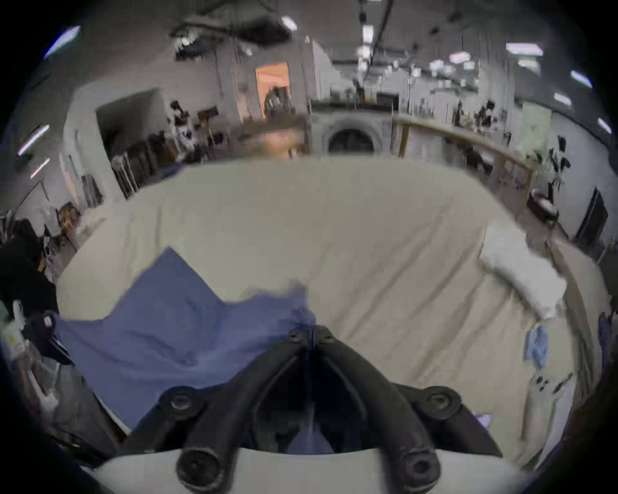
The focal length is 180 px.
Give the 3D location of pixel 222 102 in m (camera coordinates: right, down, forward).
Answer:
(-2.790, -4.678, 4.235)

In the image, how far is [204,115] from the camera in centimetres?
374.6

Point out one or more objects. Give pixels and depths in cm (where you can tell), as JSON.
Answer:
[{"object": "shirt", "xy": [173, 330], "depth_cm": 24.6}, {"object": "white cloth", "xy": [521, 273]}]

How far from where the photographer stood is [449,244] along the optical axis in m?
0.346

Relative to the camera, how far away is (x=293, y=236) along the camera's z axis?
409mm

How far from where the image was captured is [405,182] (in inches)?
22.63

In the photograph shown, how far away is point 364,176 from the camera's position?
621 mm

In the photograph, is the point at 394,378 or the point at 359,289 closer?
the point at 394,378

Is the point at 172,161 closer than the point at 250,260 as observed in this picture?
No

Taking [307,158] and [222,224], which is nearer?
[222,224]

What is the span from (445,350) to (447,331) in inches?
1.30

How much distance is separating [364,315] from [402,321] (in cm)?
6.4

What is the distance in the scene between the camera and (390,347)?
0.223 m

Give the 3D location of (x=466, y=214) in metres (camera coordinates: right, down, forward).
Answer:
(0.487, -0.100, 0.422)

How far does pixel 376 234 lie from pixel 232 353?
0.354 metres

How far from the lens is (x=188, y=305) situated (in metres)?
0.289

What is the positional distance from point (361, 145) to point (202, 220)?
1.234 m

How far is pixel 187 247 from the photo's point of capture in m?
0.411
